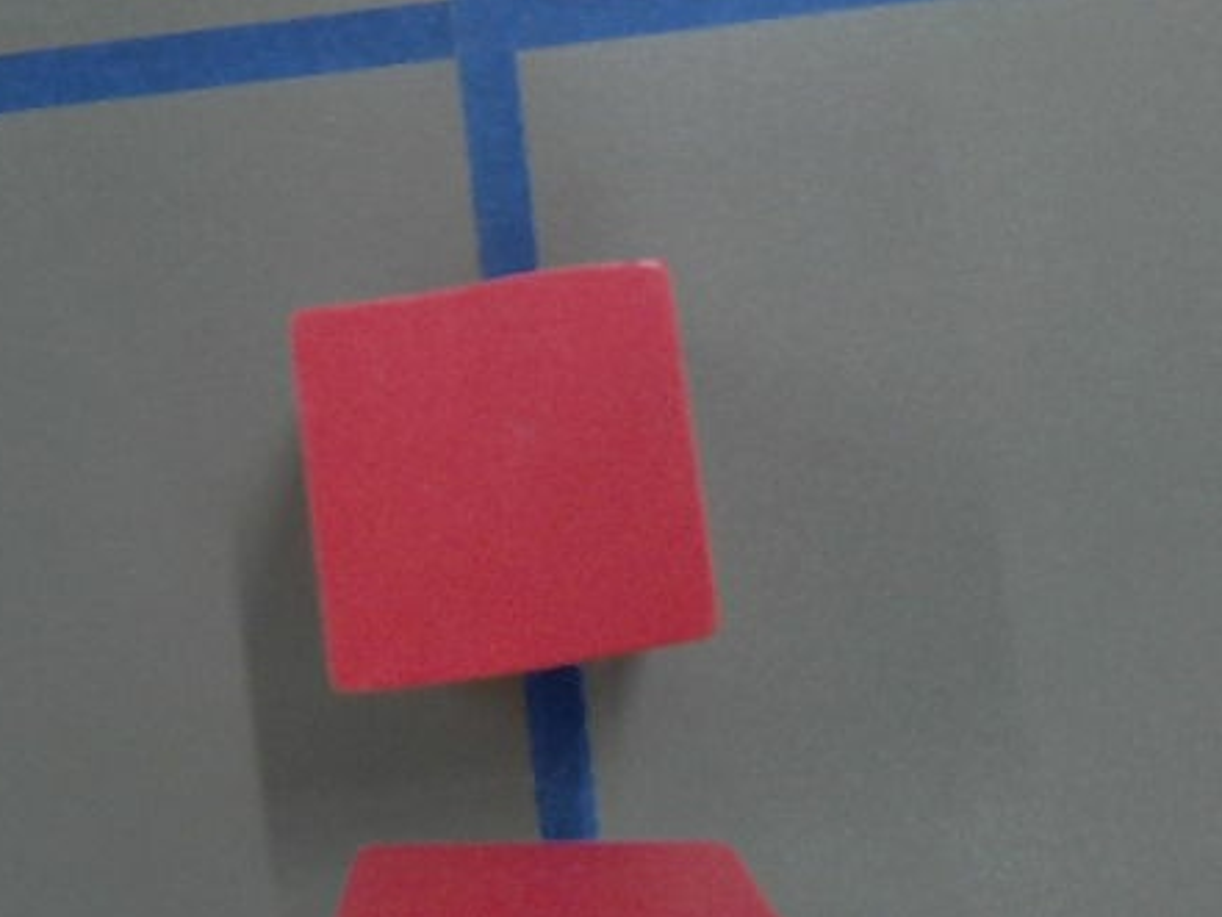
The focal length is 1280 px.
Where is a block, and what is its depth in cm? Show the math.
Location: (497, 425)
Edge pixels: (311, 502), (695, 449)
Apparent size = √((695 − 311)² + (502 − 449)²) = 388 px
Actual size ≈ 5.0 cm
Depth = focal length × actual size / apparent size = 1280 × 5.0 / 388 = 16.5 cm
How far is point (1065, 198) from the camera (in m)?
0.215
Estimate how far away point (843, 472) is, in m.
0.214
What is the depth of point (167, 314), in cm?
21.8
